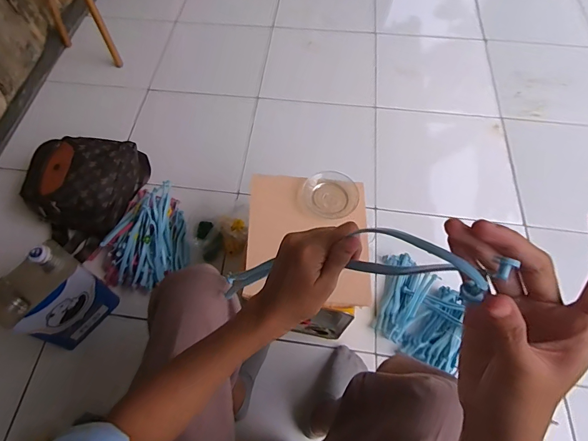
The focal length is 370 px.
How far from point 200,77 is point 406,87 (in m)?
0.708

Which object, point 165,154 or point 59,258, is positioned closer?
point 59,258

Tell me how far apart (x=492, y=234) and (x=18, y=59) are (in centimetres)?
142.2

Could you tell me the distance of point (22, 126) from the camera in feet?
3.588

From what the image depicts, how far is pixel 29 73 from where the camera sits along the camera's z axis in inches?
44.33

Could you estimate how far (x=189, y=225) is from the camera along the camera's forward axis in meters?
0.933

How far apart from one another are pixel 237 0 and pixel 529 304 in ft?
5.241

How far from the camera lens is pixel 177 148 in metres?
1.154

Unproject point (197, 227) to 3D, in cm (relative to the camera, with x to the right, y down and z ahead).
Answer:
(-25.5, 1.7, 94.5)

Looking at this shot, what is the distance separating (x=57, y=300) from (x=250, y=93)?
0.888 meters

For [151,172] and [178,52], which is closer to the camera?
[151,172]

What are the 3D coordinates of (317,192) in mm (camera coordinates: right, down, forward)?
(45, -60, 782)

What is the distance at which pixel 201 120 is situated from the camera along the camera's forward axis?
1196 mm

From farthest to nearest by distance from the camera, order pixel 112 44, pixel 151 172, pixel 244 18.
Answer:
pixel 244 18
pixel 112 44
pixel 151 172

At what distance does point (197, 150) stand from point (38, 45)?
0.667m

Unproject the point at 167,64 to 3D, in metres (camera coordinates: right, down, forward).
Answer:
(-0.458, -0.563, 1.285)

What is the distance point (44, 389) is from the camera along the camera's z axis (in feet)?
2.576

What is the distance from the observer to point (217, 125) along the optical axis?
1200 millimetres

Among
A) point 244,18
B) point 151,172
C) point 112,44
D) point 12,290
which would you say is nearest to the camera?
point 12,290

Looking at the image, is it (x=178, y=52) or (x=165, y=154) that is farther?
(x=178, y=52)

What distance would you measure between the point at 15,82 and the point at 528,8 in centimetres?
212.0

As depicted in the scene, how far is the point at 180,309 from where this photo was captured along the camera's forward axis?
1.637ft

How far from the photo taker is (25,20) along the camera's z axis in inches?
43.83
